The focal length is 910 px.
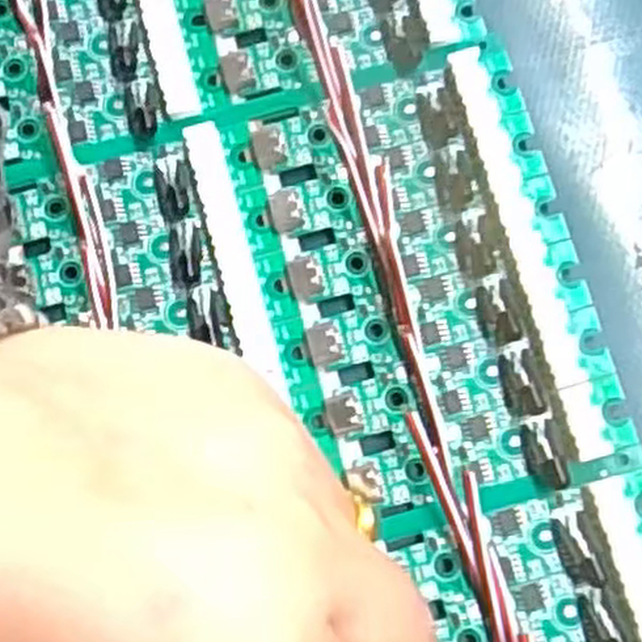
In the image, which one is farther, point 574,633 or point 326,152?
point 326,152

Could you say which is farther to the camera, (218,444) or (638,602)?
(638,602)

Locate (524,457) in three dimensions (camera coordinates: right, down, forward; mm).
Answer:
(44, 30, 198)

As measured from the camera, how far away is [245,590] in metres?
0.13

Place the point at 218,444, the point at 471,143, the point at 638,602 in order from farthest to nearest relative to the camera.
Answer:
the point at 471,143 > the point at 638,602 > the point at 218,444

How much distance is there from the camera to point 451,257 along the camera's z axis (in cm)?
20.6

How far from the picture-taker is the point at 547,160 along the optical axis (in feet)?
0.69

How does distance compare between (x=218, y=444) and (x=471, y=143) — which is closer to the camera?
(x=218, y=444)

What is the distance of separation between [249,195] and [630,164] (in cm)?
8.9

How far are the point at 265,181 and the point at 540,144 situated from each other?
0.07 m

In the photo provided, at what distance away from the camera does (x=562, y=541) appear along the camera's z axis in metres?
0.19

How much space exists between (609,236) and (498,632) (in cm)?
9.1

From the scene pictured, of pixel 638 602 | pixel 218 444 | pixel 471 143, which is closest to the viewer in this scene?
pixel 218 444

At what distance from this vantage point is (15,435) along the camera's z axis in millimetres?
135

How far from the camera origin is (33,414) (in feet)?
0.45

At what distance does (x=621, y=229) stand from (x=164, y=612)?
0.14m

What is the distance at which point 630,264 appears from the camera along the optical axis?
0.21m

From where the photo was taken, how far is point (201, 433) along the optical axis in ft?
0.47

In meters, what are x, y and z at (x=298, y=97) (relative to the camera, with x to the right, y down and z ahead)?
(-0.005, -0.053, 0.215)

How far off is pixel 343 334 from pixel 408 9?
0.08 metres

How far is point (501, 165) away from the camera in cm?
20.3

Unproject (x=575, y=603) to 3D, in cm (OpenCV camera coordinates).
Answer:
(5.4, 5.9, 19.1)

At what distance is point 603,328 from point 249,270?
0.265ft
